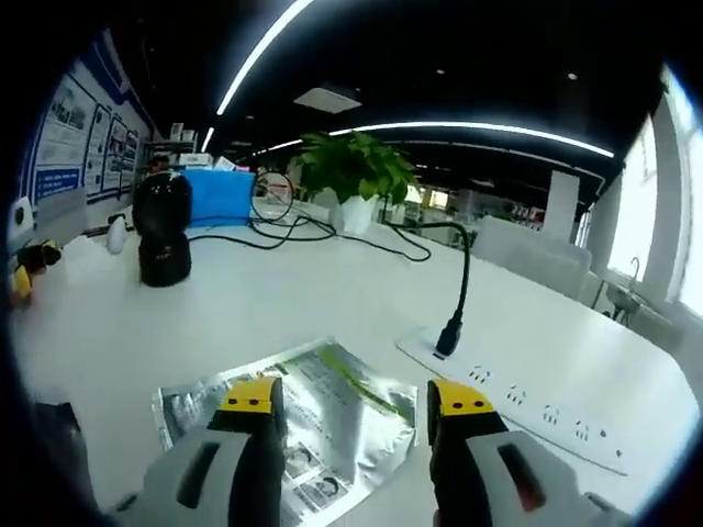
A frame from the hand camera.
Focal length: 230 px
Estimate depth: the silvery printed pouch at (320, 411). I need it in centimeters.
approx. 12.1 cm

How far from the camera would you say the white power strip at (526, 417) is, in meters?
approx. 0.123 m

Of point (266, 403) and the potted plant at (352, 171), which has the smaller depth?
point (266, 403)

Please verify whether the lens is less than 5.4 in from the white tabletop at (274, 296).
nope

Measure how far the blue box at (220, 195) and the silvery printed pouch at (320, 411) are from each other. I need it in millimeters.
approx. 567 mm

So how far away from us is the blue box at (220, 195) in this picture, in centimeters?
approx. 48.3 cm

